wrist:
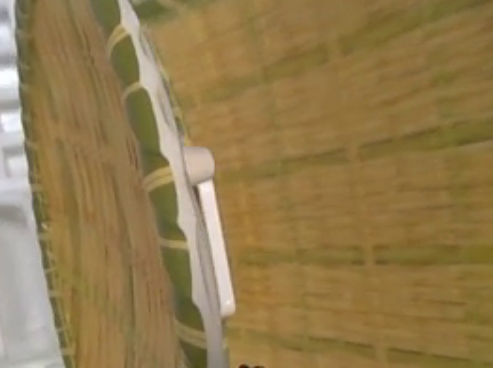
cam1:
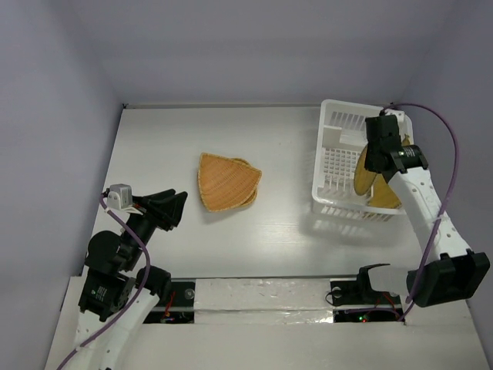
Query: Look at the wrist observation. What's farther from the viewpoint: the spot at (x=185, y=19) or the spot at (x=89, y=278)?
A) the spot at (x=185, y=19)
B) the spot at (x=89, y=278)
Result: A) the spot at (x=185, y=19)
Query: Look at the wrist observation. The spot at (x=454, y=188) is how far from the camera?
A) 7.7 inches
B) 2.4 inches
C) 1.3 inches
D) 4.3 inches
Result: A) 7.7 inches
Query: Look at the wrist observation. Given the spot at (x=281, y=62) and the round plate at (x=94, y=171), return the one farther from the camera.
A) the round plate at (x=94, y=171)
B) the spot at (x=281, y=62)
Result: B) the spot at (x=281, y=62)
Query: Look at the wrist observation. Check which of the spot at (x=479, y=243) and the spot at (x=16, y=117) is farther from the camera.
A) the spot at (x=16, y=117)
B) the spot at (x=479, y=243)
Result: A) the spot at (x=16, y=117)
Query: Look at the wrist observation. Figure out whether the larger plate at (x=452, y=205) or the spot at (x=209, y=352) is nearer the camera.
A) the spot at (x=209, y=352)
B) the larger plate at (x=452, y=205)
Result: A) the spot at (x=209, y=352)
